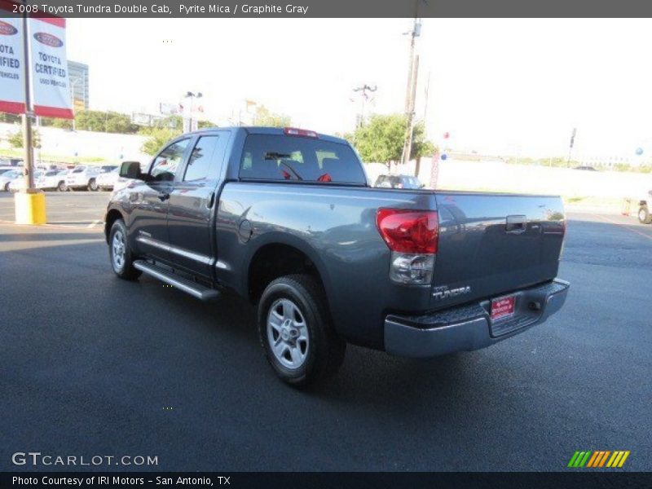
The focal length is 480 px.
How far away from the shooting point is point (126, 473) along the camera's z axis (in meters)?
2.60

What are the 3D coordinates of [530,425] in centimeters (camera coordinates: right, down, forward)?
(136, 121, 320)

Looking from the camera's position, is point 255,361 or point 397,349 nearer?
point 397,349

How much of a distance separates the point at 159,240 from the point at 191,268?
78 centimetres

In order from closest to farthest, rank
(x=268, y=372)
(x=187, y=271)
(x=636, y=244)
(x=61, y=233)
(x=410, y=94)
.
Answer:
(x=268, y=372)
(x=187, y=271)
(x=61, y=233)
(x=636, y=244)
(x=410, y=94)

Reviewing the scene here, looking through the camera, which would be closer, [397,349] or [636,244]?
[397,349]

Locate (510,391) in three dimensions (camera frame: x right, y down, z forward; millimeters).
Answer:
(1427, 1138, 3703)

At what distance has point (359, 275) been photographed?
3.00 metres

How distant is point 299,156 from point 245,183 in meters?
0.94

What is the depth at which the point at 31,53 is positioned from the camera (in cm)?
1083

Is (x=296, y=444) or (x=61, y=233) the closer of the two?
(x=296, y=444)

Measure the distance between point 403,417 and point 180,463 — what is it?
146 cm

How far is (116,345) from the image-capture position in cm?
422

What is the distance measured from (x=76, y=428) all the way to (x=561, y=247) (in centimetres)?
390

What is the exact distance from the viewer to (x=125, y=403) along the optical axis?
326 cm

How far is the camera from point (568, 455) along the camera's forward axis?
2873 millimetres

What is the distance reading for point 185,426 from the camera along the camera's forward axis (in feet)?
9.89

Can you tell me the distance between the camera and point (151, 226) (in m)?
5.50

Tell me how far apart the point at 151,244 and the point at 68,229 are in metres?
6.83

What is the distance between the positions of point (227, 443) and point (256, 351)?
4.81 feet

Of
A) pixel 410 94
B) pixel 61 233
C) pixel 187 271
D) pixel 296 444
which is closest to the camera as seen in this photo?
pixel 296 444

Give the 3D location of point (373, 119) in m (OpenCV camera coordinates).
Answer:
(3.61, -9.48, 36.28)

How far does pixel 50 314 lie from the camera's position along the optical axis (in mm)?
4977
